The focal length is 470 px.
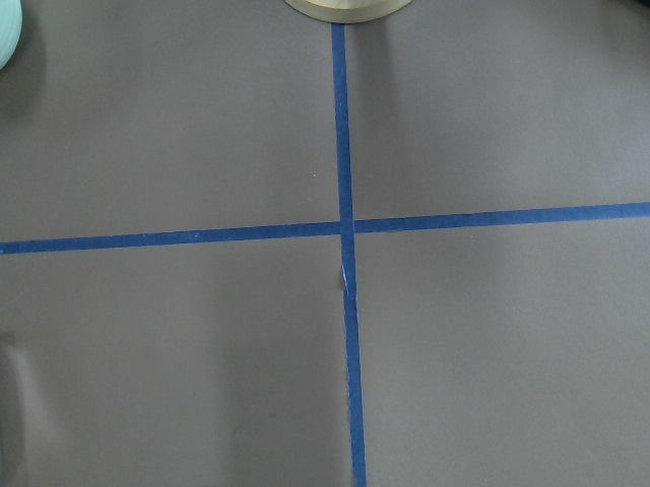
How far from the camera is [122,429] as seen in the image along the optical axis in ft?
1.204

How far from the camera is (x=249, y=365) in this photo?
357 millimetres

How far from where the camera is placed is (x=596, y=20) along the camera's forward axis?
33.9cm

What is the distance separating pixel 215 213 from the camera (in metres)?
0.366

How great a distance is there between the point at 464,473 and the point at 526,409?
6.3 centimetres

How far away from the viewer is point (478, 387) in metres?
0.337

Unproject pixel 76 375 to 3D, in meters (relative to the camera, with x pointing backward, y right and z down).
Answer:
(-0.374, -0.199, 0.107)

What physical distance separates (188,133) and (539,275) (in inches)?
11.27

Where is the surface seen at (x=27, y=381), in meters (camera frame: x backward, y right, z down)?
(-0.379, -0.241, 0.113)

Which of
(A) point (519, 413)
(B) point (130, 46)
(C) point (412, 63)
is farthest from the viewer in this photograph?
(B) point (130, 46)

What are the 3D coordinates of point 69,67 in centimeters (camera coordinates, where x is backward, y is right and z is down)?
(-38.8, -21.2, -14.5)

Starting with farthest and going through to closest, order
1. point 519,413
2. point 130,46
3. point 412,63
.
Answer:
point 130,46, point 412,63, point 519,413

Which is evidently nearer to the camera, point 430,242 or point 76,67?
point 430,242

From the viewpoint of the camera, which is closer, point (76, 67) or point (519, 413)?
point (519, 413)

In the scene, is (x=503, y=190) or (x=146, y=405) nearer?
(x=503, y=190)

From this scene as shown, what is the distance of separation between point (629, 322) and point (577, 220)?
78mm

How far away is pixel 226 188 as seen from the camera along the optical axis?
36.6 cm

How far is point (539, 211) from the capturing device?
338mm

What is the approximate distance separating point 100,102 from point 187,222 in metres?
0.125

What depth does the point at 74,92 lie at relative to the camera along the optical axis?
38.6 cm

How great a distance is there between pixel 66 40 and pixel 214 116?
0.147 metres

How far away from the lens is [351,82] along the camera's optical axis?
0.359 meters

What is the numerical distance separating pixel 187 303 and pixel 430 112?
23.6 cm
